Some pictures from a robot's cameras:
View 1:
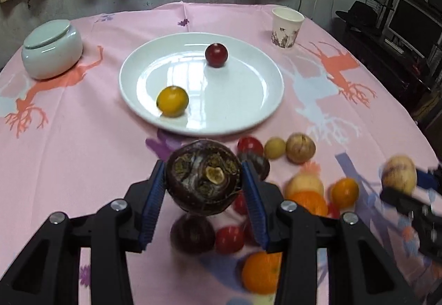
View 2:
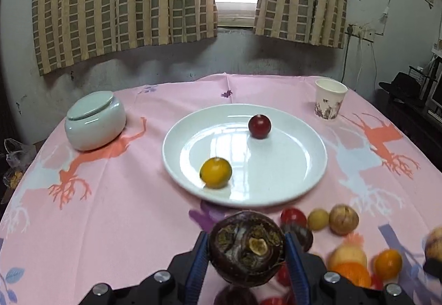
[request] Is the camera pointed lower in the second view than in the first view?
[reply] No
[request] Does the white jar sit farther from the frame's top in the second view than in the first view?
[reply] Yes
